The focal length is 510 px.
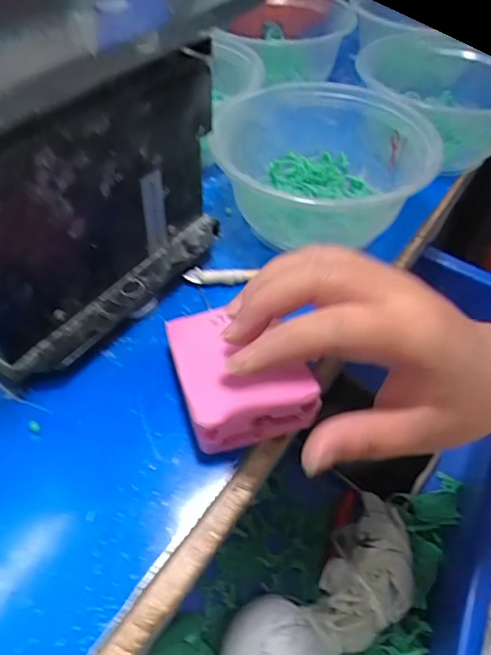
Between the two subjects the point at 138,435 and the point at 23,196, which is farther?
the point at 138,435

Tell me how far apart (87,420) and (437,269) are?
30.7 centimetres

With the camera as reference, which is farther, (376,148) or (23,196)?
(376,148)

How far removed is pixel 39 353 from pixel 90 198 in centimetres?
8.2

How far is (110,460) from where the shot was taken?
234mm

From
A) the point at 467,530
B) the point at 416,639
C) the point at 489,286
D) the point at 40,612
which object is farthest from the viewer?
the point at 489,286

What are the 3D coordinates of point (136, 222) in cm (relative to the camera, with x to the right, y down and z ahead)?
(-5.9, -5.7, 27.5)

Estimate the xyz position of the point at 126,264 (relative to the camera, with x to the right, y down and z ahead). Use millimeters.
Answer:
(-67, -35, 288)

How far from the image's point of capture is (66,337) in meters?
0.261

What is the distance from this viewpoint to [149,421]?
0.248 metres

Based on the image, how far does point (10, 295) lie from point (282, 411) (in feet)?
0.429

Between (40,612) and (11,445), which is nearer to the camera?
(40,612)

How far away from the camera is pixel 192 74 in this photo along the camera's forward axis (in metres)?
0.253

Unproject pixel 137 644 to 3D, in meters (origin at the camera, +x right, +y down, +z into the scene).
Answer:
(-0.041, 0.119, 0.192)

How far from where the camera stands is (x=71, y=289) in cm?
25.6

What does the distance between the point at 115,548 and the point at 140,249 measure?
15.7 centimetres

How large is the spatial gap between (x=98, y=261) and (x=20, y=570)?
145mm

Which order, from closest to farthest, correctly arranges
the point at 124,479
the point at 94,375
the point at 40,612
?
1. the point at 40,612
2. the point at 124,479
3. the point at 94,375

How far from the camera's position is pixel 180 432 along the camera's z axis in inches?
9.58

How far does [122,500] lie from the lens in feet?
0.727

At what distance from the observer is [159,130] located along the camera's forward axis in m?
0.245

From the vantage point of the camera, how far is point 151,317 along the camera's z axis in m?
0.289

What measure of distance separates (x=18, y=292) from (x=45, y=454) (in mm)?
75
